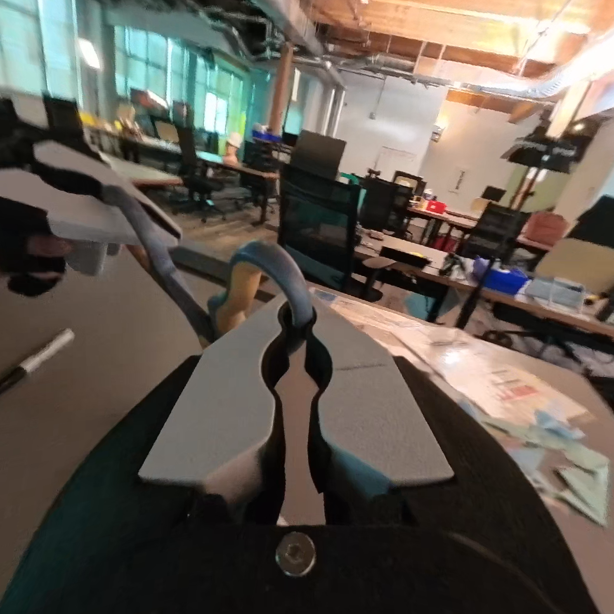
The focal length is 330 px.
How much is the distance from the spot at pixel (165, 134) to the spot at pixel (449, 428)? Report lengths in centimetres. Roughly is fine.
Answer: 582 centimetres
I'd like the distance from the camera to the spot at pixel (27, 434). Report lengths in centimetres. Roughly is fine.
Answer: 30 centimetres
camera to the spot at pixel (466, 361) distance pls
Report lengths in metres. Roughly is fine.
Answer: 0.63 metres
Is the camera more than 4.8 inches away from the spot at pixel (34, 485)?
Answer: yes
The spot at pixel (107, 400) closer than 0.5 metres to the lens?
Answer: yes
